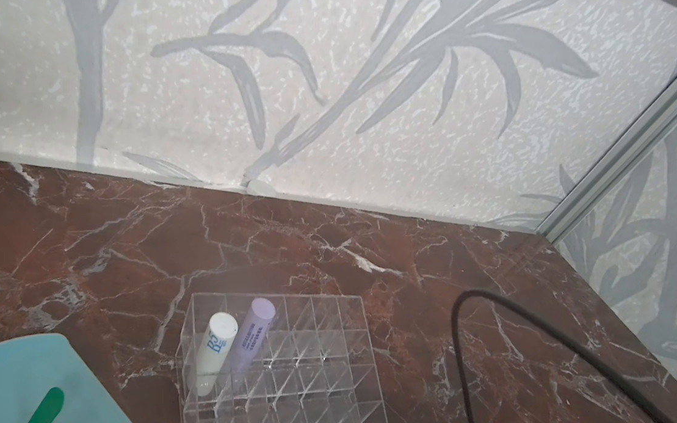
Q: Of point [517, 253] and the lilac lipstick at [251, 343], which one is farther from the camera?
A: Point [517, 253] is farther.
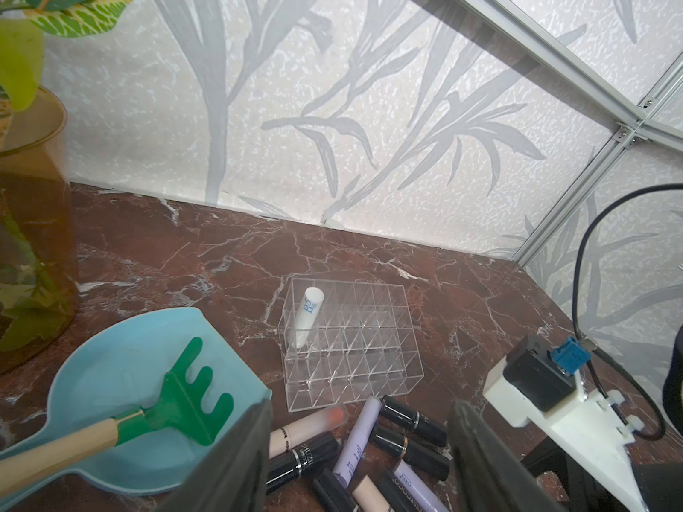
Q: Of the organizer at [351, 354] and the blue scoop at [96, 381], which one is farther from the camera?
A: The organizer is farther.
